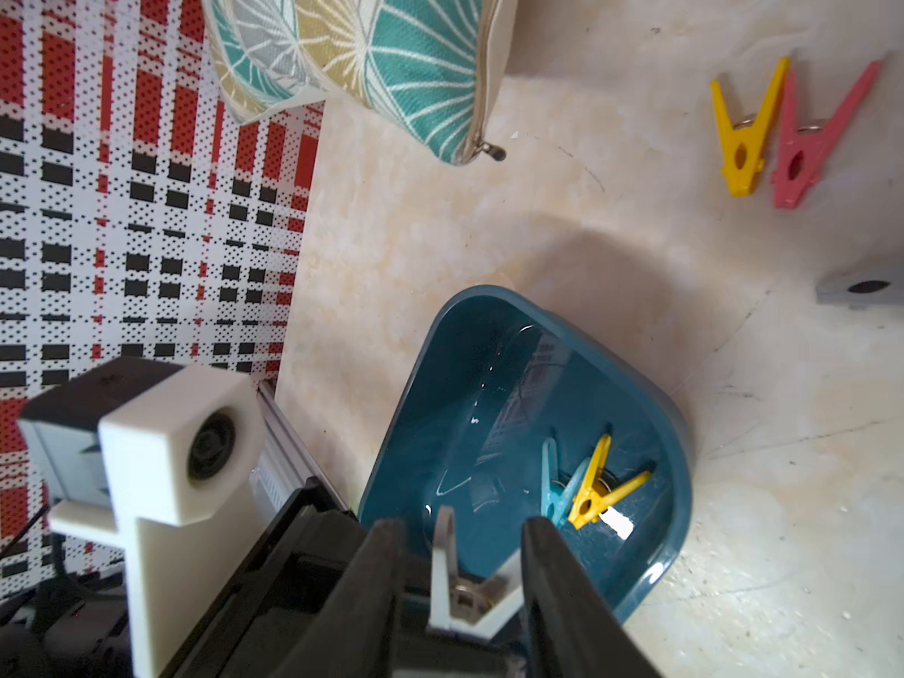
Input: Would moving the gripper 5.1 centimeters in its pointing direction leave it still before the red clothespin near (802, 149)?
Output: yes
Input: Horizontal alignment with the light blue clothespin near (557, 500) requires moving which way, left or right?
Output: right
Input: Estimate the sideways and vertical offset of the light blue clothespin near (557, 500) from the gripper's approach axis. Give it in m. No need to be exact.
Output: 0.06 meters right and 0.10 meters down
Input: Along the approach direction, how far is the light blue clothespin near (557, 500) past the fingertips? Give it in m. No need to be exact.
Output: around 0.11 meters
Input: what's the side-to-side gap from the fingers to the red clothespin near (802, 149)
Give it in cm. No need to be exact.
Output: 14 centimeters right
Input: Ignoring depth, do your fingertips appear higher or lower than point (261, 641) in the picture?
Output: higher
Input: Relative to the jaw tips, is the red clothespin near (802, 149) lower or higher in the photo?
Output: higher
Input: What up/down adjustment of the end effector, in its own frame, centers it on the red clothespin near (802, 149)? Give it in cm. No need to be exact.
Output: 8 centimeters up
